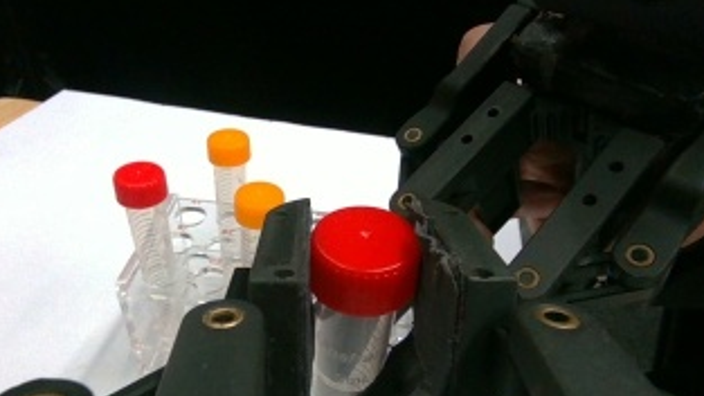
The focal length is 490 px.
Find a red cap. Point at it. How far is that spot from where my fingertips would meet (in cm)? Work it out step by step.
Where the fingertips would meet: pixel (356, 257), depth ≈ 11.4 cm
Red cap: pixel (140, 174), depth ≈ 20.1 cm
Ahead = object depth − fingertip depth = 20.1 − 11.4 = 8.7 cm
Right of the fingertips ≈ -8.1 cm
Down from the fingertips ≈ -2.9 cm
Total distance = √(ahead² + right² + down²) = √(8.7² + (-8.1)² + (-2.9)²) = 12.2 cm
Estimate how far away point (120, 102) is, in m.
0.54
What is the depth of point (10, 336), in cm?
28.6
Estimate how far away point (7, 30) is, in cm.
125.4
